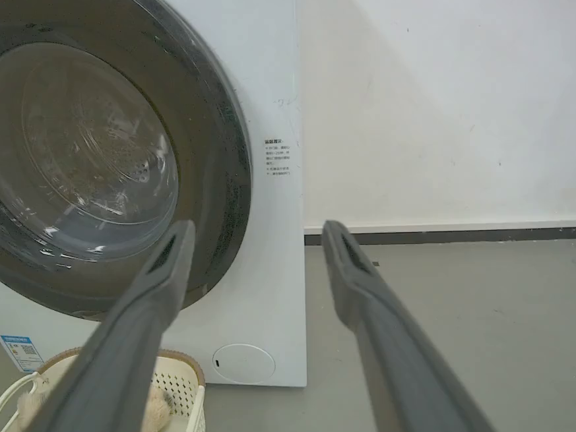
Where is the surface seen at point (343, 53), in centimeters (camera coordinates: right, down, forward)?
(13.4, -39.7, 80.4)

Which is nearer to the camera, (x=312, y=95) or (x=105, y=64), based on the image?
(x=105, y=64)

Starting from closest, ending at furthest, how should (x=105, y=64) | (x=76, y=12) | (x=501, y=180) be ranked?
(x=76, y=12) → (x=105, y=64) → (x=501, y=180)

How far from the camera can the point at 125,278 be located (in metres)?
0.46

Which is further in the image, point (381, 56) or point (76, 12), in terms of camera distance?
point (381, 56)

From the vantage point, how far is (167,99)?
348 millimetres

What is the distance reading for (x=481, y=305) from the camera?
0.83 metres

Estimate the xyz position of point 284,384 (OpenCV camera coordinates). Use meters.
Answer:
(-0.007, 0.314, 0.607)

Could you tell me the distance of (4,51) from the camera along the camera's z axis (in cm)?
33.7

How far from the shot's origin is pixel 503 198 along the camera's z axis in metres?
0.99

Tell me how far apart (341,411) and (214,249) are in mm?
410

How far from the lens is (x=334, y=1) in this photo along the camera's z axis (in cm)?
75.1

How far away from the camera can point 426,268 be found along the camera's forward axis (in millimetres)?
961

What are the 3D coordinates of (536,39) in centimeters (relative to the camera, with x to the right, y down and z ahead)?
(58.6, -41.8, 79.8)

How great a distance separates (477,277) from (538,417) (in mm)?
388

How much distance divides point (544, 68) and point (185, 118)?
35.95 inches

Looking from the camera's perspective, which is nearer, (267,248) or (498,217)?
(267,248)

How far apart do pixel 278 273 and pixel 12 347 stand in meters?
0.58

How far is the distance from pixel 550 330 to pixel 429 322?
0.25 metres

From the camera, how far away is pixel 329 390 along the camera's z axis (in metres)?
0.64

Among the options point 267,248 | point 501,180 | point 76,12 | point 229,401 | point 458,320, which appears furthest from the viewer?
point 501,180

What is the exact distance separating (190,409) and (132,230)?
327mm

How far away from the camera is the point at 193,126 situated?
1.170 ft
